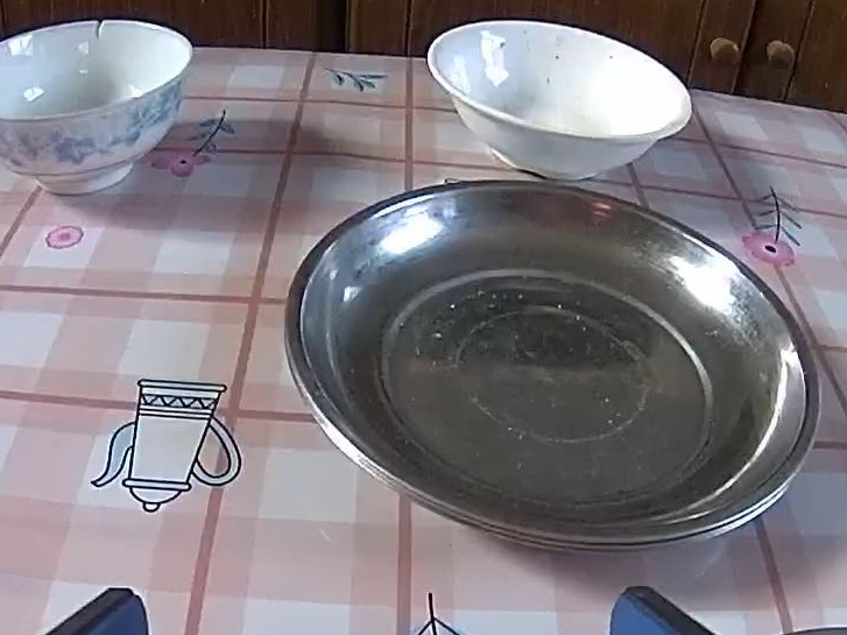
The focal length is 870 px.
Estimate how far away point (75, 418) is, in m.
0.328
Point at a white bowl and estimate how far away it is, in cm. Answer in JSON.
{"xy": [558, 99], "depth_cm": 51.8}
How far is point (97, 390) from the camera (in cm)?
33.9
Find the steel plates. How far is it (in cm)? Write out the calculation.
Pixel: (552, 355)
Edges: (288, 292), (811, 437)
Size in the image = sqrt((811 - 288)^2 + (437 - 292)^2) = 543 px
Physical size: about 20.9 cm
Depth = focal length * physical size / size in the image = 870 * 20.9 / 543 = 33.5 cm
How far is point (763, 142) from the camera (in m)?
0.541
